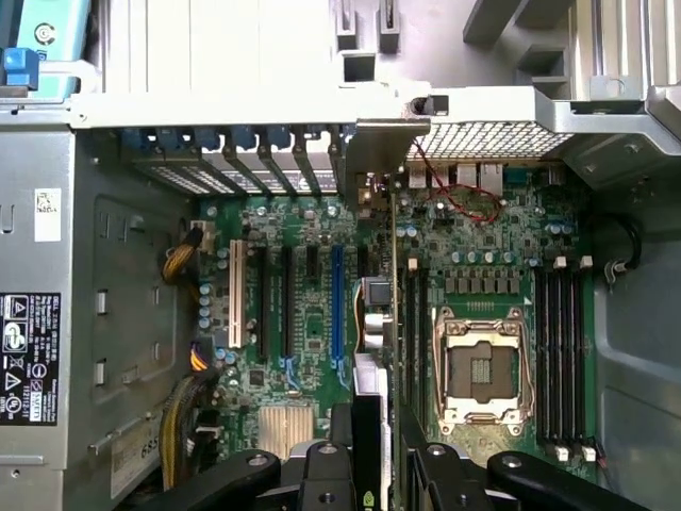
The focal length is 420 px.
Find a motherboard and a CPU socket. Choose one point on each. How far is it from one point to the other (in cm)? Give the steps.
Motherboard: pixel (495, 290), depth ≈ 33.9 cm
CPU socket: pixel (481, 362), depth ≈ 33.7 cm
Difference across the image ≈ 6.0 cm
Depth difference = 33.9 − 33.7 = 0.2 cm
Straight-line distance = √(difference across the image² + depth difference²) = √(6.0² + 0.2²) = 6.0 cm
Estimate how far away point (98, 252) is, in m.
0.226
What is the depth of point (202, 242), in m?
0.326
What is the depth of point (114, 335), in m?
0.240
